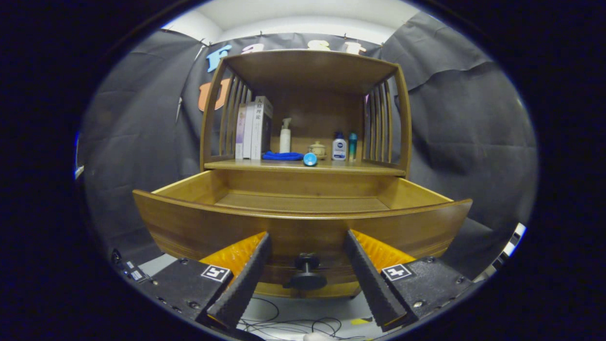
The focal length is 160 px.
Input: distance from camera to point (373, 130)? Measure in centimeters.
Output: 55.6 cm.
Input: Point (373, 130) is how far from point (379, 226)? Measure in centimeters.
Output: 53.1 cm.
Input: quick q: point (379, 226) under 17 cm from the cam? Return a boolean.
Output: True
